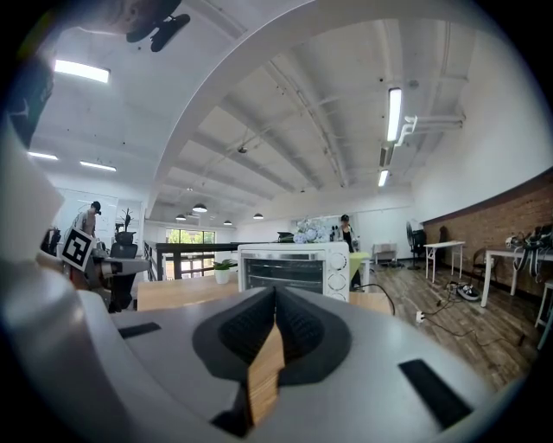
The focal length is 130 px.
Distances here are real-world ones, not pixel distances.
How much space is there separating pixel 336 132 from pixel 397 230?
4815 millimetres

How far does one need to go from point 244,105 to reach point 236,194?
4892mm

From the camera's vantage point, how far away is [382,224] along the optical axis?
4860mm

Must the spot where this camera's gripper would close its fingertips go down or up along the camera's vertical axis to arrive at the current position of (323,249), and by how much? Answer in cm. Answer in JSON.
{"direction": "down", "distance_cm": 3.2}

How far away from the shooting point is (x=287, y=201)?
706.2 centimetres

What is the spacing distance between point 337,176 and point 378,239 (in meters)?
3.286

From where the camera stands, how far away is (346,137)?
2.862m

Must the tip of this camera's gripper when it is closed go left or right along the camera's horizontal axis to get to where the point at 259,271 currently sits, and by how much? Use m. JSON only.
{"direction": "left", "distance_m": 0.076}

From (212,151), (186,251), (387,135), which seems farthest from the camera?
(212,151)

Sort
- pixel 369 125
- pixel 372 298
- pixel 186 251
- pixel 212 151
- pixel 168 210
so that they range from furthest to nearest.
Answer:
pixel 168 210, pixel 212 151, pixel 369 125, pixel 186 251, pixel 372 298

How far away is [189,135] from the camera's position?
1108mm

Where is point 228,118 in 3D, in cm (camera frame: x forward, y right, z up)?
(247.0, -120.6, 244.2)

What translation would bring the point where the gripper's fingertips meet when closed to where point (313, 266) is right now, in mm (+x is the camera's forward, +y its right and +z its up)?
(319, 121, -98)

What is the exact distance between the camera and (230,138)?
124.44 inches

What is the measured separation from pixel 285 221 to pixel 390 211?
504.0cm

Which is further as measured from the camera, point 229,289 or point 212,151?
point 212,151

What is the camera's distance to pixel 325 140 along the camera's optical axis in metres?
2.837

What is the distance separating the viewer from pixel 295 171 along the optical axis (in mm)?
5159

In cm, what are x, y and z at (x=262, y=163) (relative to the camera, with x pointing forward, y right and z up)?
(457.7, -65.4, 222.3)

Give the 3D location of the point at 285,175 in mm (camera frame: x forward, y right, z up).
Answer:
(5543, 255, 2097)

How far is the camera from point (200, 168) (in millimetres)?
4402

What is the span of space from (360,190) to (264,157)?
14.840 feet

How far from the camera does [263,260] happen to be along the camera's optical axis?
0.509 metres

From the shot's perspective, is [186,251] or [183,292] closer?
[183,292]

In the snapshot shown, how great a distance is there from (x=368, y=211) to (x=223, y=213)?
25.270 feet

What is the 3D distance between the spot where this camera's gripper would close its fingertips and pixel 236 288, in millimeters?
765

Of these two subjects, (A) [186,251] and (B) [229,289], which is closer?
(B) [229,289]
